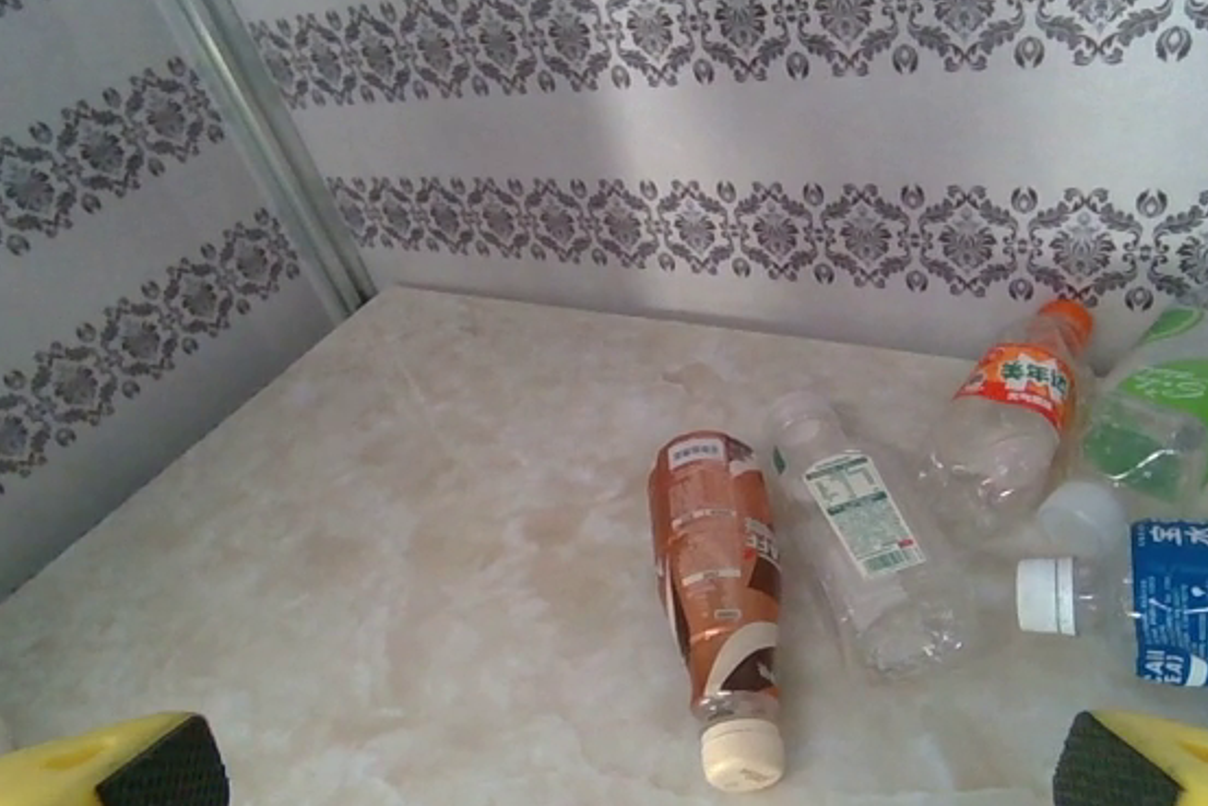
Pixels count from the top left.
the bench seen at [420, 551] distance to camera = 0.513 m
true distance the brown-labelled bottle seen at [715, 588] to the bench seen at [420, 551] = 0.216 m
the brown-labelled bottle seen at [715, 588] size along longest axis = 0.167 m
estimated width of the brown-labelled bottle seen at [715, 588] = 0.048 m
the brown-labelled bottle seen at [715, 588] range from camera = 0.372 m
